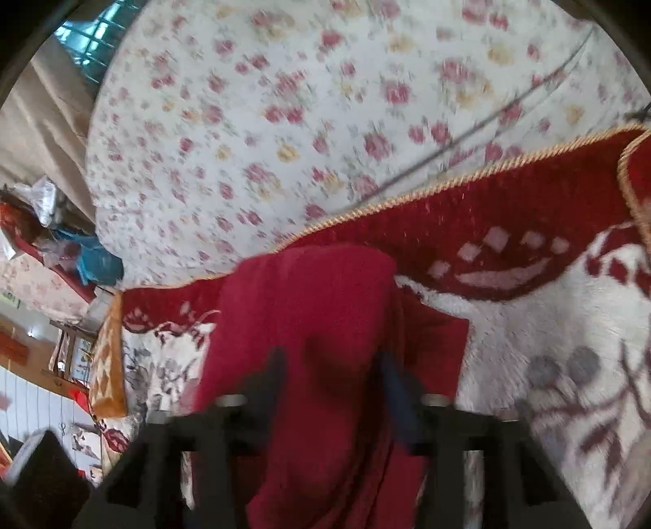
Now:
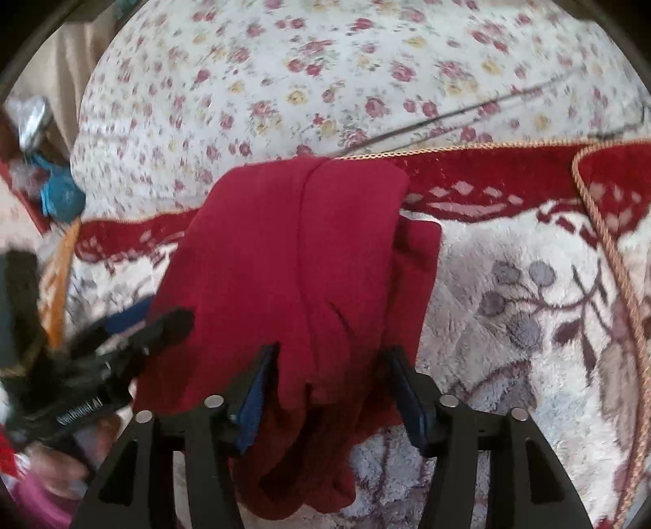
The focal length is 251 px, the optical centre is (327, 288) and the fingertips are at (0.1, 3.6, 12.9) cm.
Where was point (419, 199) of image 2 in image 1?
[446, 270]
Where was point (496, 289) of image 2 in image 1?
[527, 396]
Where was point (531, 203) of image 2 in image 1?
[578, 246]
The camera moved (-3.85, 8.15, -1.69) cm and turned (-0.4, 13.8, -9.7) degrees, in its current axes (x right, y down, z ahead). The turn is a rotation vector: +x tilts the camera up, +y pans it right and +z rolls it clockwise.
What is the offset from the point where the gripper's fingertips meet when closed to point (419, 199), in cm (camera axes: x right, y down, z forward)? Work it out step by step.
In image 1: (446, 270)
Lens distortion: too large to triangulate
Depth by eye ≈ 21.8 cm
Right of the camera ≈ 8.8 cm
Down from the camera ≈ -8.6 cm
From the fingertips = (right, down, depth) − fingertips = (8.8, -8.6, 21.8) − (0.1, 3.6, 12.9) = (8.7, -12.2, 8.9) cm
Between the fingers? no
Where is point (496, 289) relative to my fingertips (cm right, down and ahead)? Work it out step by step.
In image 1: (527, 396)
Lens distortion: too large to triangulate
Depth by eye ≈ 14.6 cm
Right of the camera ≈ 11.7 cm
Down from the camera ≈ 0.0 cm
From the fingertips = (right, down, depth) − fingertips = (11.7, 0.0, 14.6) − (0.1, 3.6, 12.9) = (11.6, -3.6, 1.7) cm
Between the fingers? no
